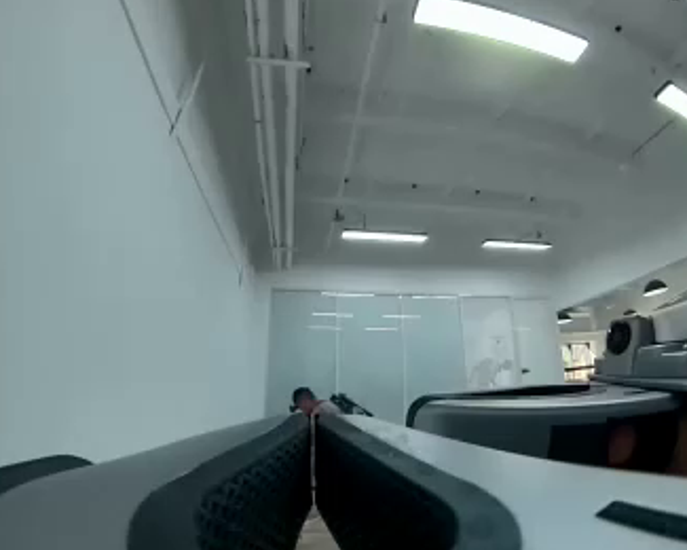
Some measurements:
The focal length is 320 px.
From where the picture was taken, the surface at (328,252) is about 505 cm away.
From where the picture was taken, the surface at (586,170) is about 406 cm away.
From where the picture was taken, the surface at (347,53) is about 253 cm away.
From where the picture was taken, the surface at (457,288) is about 531 cm away.
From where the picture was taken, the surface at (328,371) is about 451 cm away.
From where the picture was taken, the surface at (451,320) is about 511 cm away.
